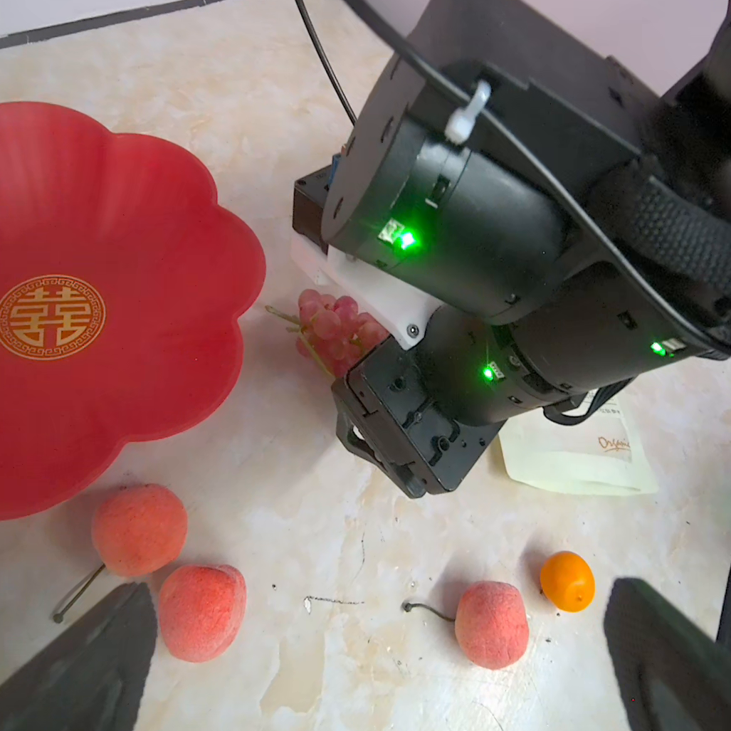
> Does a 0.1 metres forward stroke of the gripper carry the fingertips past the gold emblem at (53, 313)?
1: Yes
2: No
2
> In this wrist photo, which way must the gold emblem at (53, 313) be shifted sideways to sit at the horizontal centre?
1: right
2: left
1
